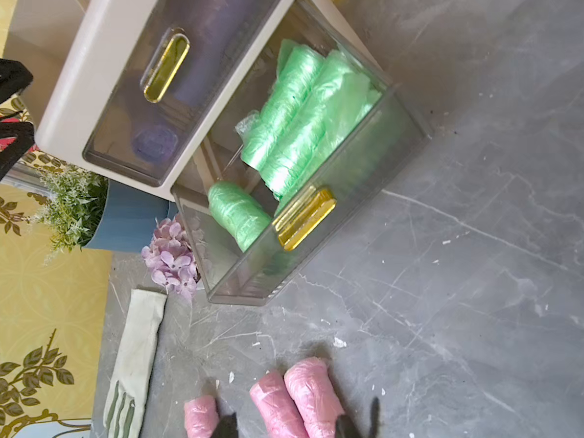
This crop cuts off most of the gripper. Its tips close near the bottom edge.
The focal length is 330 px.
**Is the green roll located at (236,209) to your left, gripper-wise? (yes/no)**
Yes

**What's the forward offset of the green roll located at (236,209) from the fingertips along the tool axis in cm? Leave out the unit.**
20.5

